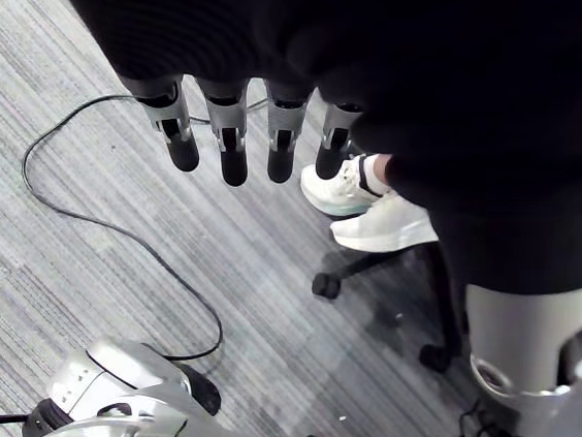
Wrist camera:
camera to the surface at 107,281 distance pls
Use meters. Somewhere near 0.569 meters.
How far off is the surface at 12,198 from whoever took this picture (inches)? The depth is 21.7 inches.
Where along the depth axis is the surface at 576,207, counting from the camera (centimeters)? Close to 5.8 centimeters.
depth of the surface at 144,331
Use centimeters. The camera is 56.6 centimeters from the surface at 144,331.
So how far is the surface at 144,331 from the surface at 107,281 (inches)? Around 4.4 inches, point to point.
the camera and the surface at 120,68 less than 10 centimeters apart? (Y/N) Y
